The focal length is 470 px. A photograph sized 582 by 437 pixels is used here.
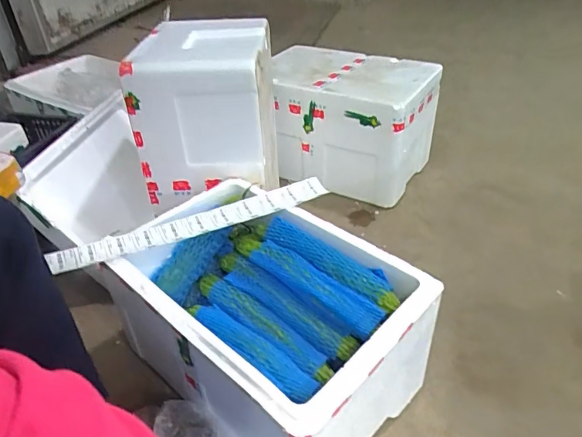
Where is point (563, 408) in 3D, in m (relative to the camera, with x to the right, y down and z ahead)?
(0.427, 0.298, 0.737)

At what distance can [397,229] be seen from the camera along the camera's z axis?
1.090 meters

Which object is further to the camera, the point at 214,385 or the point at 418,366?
the point at 418,366

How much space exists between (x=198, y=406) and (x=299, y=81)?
2.478 feet

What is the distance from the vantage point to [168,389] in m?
0.789

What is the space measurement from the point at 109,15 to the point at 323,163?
1195mm

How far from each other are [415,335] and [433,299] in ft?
0.170

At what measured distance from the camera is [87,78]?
107.9 cm

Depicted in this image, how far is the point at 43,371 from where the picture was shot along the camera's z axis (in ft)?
1.051

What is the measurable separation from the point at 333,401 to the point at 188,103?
0.520 m

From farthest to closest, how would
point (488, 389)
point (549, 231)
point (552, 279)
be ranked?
point (549, 231), point (552, 279), point (488, 389)

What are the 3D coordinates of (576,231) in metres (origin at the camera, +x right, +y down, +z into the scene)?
(0.653, 0.029, 1.076)

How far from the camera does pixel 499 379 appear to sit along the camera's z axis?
77.2 cm

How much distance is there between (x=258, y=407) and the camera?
524 mm

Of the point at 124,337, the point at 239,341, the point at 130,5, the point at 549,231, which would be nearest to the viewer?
the point at 239,341

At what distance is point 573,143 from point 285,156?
2.699 feet

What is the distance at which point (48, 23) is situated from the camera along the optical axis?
5.117 feet

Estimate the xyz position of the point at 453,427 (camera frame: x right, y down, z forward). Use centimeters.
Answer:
(24.4, 31.4, 70.6)

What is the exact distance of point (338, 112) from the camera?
1.083 metres

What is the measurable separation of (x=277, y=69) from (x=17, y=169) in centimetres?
64.6

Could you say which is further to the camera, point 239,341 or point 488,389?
point 488,389

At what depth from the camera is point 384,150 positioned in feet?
3.582

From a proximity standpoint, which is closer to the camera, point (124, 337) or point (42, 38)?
point (124, 337)
